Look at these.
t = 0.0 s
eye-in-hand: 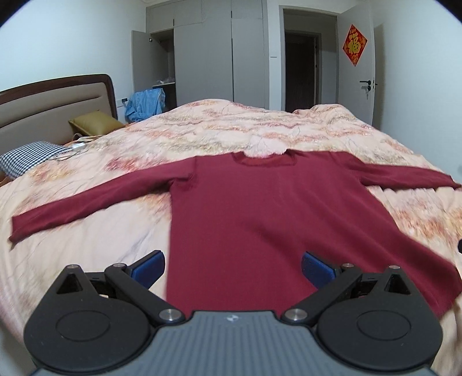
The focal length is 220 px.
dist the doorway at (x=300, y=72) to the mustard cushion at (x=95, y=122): 4.05 m
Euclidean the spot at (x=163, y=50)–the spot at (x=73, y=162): 3.41 m
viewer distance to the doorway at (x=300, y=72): 3.81 m
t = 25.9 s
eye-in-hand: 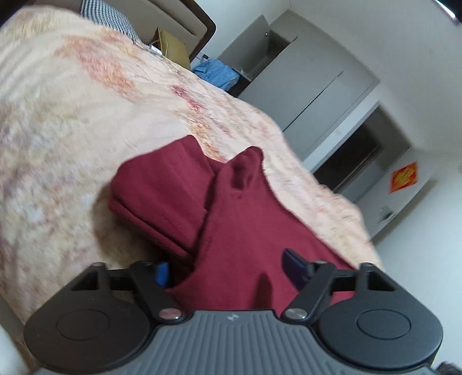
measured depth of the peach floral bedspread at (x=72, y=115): 0.15 m
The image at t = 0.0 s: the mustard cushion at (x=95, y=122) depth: 1.42 m
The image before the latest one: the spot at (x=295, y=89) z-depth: 3.99 m
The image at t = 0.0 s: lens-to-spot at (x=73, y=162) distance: 0.60 m
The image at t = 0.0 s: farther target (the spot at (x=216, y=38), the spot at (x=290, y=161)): the spot at (x=216, y=38)
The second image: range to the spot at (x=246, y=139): 0.61 m
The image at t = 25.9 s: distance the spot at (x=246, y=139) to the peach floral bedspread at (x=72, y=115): 0.51 m
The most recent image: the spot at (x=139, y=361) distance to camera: 0.04 m
